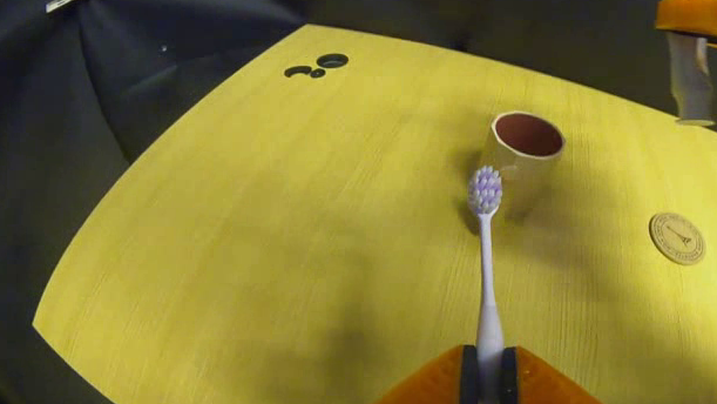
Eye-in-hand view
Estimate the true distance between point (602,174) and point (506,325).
28.9 centimetres
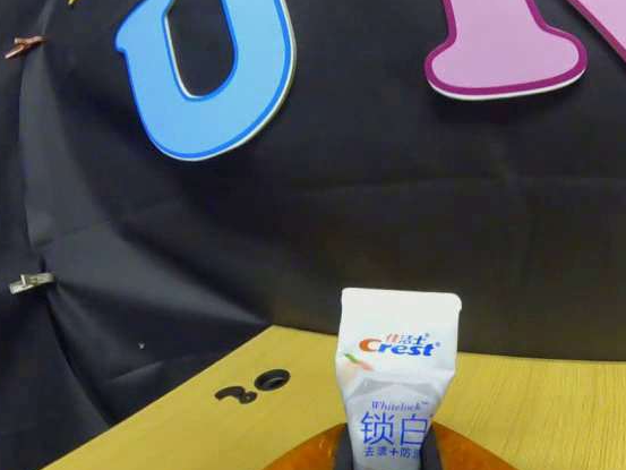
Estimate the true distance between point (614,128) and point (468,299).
24.7 centimetres
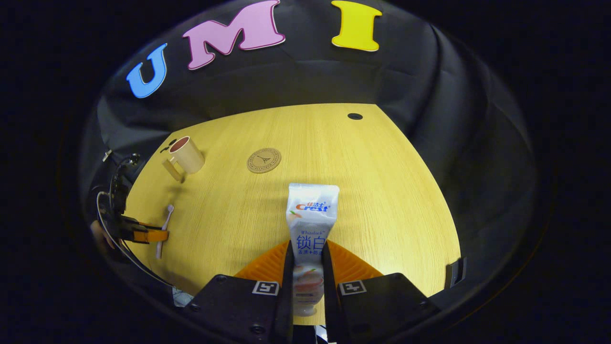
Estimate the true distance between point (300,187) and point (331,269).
7.4 centimetres
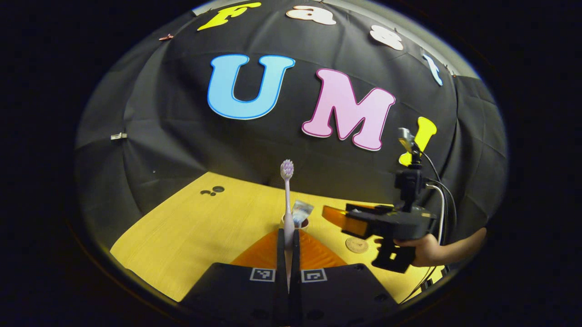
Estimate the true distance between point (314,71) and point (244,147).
43.3 centimetres
